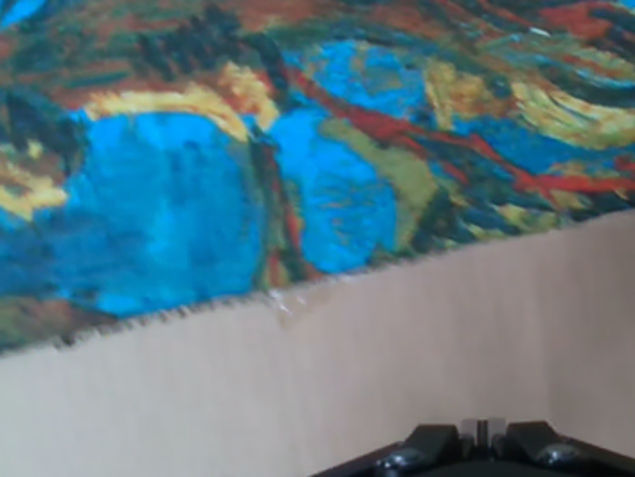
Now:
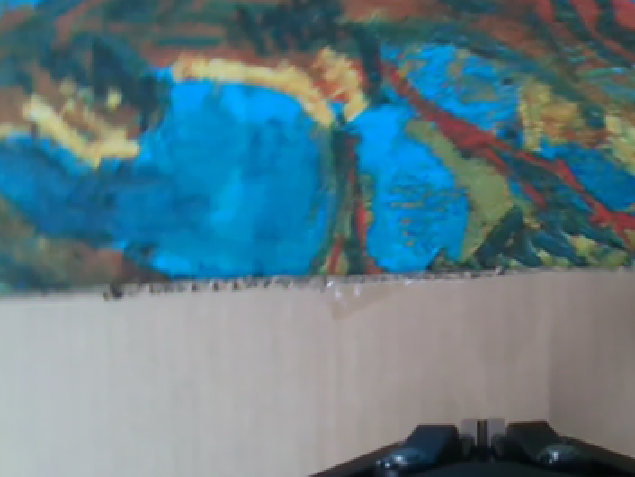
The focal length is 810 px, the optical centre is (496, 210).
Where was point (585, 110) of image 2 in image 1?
[490, 82]
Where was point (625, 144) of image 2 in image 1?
[534, 108]
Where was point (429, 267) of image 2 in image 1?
[367, 262]
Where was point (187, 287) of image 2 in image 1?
[135, 323]
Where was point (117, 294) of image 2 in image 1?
[69, 342]
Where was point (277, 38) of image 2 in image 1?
[182, 61]
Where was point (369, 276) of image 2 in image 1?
[310, 281]
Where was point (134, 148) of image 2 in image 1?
[62, 194]
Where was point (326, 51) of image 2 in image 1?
[230, 66]
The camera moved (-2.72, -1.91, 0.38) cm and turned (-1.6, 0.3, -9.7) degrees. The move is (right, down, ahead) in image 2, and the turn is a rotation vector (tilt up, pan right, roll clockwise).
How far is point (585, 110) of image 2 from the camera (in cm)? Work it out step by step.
Same point in image 1: (490, 82)
Lens distortion: small
With the camera's turn undone = (490, 82) rotated by (1.6, -0.3, 9.7) degrees = (509, 59)
Disparity in x = 509 − 585 = -76 px
Pixels from centre = 509 − 496 = 13 px
Depth = (focal length × move right − pixels from centre × move ahead) ÷ disparity = (810 × (-2.72) − 13 × 0.38) ÷ (-76) = (-2203.2 − 4.94) ÷ (-76) = -2208.14 ÷ (-76) = 29.1 cm
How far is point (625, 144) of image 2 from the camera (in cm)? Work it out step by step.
Same point in image 1: (534, 108)
Lens distortion: small
With the camera's turn undone = (534, 108) rotated by (1.6, -0.3, 9.7) degrees = (549, 93)
Disparity in x = 549 − 625 = -76 px
Pixels from centre = 549 − 496 = 53 px
Depth = (focal length × move right − pixels from centre × move ahead) ÷ disparity = (810 × (-2.72) − 53 × 0.38) ÷ (-76) = (-2203.2 − 20.14) ÷ (-76) = -2223.34 ÷ (-76) = 29.3 cm
